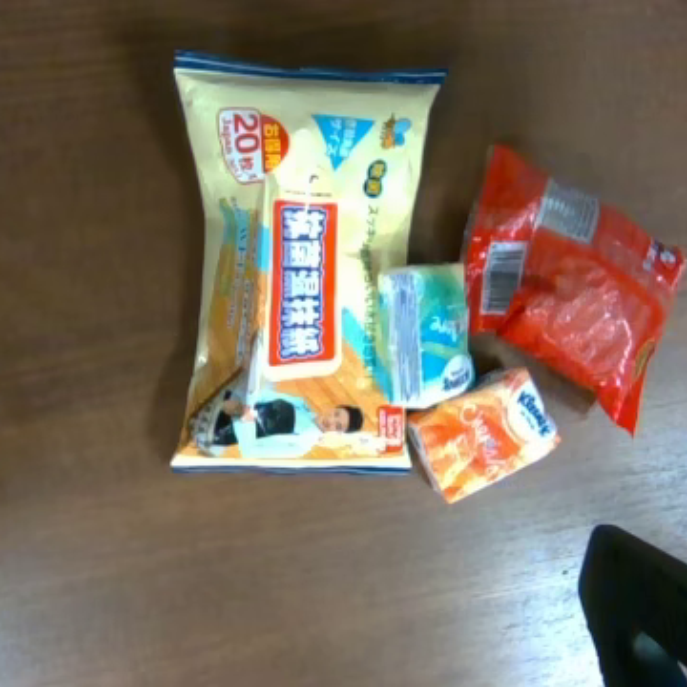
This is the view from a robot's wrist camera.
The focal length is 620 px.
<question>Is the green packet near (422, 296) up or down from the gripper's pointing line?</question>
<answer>Shift down.</answer>
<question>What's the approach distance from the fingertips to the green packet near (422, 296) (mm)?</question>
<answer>226mm forward.</answer>
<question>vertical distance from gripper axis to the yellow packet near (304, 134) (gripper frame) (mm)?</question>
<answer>About 32mm up.</answer>
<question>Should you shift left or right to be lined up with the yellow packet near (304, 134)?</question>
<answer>For the yellow packet near (304, 134), it's right.</answer>
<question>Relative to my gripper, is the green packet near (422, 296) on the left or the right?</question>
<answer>Right.</answer>
